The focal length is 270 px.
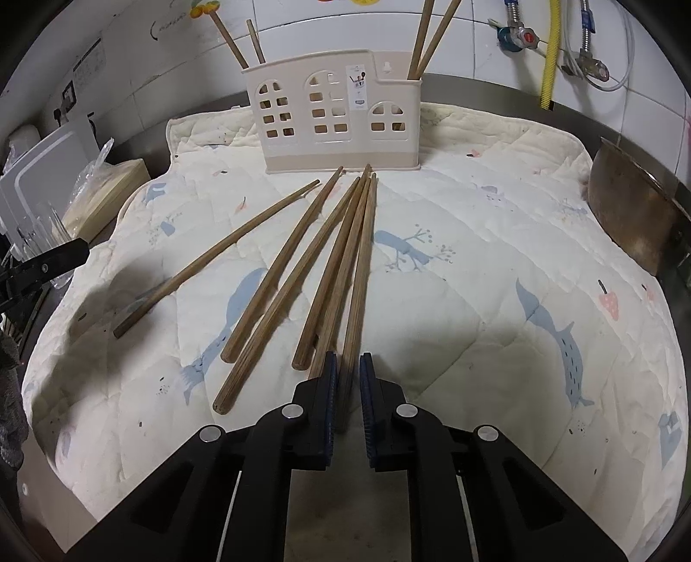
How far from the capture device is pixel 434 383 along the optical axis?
0.117 m

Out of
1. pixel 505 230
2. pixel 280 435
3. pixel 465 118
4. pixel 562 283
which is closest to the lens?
pixel 280 435

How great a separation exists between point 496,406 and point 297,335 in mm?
110

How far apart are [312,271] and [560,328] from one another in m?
0.166

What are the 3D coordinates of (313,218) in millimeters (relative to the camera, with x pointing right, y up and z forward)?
(-26, 63, 216)

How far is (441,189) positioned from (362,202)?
8.9cm

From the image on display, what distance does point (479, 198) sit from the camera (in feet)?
0.741

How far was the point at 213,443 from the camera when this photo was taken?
5.8 centimetres

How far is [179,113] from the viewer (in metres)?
0.356

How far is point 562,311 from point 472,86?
34.2cm

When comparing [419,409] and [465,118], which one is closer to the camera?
[419,409]

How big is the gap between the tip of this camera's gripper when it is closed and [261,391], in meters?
0.045

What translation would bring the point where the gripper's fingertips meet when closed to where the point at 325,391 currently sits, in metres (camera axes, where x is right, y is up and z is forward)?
(-0.008, 0.002, -0.039)

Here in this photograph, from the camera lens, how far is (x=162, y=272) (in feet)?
0.649

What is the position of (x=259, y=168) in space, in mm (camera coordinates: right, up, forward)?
(-116, 171, 321)

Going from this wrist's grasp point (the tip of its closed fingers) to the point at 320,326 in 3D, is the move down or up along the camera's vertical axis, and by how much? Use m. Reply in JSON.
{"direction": "up", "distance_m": 0.019}

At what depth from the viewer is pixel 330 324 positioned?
142 millimetres

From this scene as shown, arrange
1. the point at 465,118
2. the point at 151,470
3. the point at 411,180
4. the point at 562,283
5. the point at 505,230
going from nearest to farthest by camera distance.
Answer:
the point at 151,470 → the point at 562,283 → the point at 505,230 → the point at 411,180 → the point at 465,118

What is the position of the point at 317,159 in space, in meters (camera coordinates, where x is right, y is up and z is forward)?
(-0.031, 0.155, 0.278)

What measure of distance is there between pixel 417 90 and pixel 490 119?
0.553 feet

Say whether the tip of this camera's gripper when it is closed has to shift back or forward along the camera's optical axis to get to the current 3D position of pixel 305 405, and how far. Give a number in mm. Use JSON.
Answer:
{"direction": "back", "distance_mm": 46}

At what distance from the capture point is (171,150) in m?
0.384

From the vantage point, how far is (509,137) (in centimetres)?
28.7

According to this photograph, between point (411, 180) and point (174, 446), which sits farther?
point (411, 180)

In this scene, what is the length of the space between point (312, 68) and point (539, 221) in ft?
0.876

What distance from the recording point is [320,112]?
0.764 feet

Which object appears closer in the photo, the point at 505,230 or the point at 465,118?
the point at 505,230
